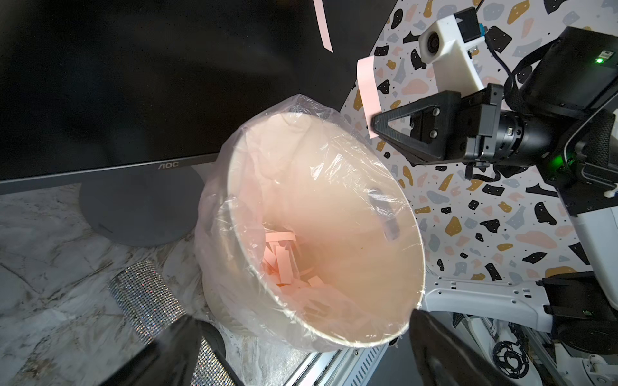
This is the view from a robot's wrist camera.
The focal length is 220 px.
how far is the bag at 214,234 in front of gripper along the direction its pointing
Approximately 78 millimeters
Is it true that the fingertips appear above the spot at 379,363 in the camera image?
Yes
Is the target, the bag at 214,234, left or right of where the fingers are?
Left
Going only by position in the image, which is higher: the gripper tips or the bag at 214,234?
The bag at 214,234
